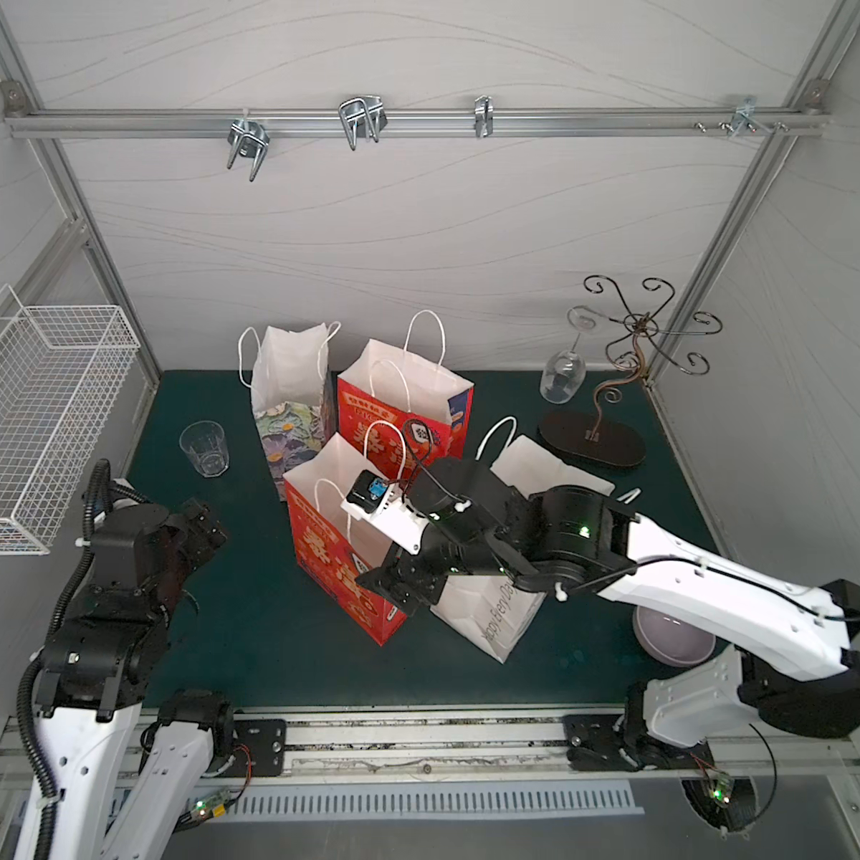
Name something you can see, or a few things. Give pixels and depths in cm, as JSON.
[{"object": "scrolled metal glass rack", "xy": [610, 443], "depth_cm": 108.6}, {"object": "leftmost metal hook clamp", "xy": [254, 137], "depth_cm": 80.9}, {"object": "wine glass", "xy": [562, 377], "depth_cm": 94.5}, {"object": "white vent grille", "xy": [432, 802], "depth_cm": 71.2}, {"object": "horizontal aluminium rail", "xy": [19, 121], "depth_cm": 78.1}]
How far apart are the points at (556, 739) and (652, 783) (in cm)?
13.0
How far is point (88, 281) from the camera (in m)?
1.01
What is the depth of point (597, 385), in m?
0.99
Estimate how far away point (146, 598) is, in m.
0.47
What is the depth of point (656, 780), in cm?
71.9
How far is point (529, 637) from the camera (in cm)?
83.1
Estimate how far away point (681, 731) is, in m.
0.60
